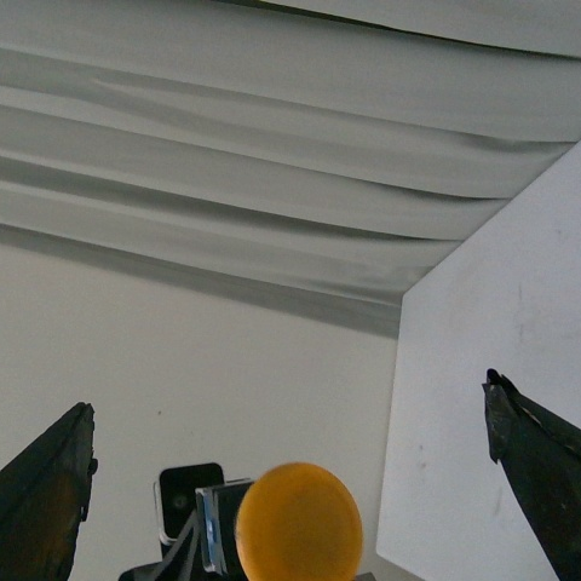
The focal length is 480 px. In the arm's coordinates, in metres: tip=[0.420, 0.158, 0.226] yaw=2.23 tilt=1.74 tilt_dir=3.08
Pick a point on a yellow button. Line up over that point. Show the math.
Yellow button: pixel (299, 529)
Spot straight below the gripper: right of the picture
Gap right in the picture ≈ -0.030 m
Gap up in the picture ≈ 0.035 m
Picture right, in the arm's axes = (cos(yaw), sin(yaw)) = (cos(2.23), sin(2.23)) = (-0.612, 0.790)
Picture up, in the arm's axes = (-sin(yaw), cos(yaw)) = (-0.790, -0.612)
Move = gap right × picture right + gap up × picture up = -0.030 × (-0.612, 0.790) + 0.035 × (-0.790, -0.612) = (-0.009, -0.045) m
Goal = tip + move = (0.420, 0.158) + (-0.009, -0.045) = (0.411, 0.113) m
Length of the move = √((-0.009)² + (-0.045)²) = 0.046 m
Lined up to begin with (within 0.02 m)? 0.046 ≥ 0.02, so no
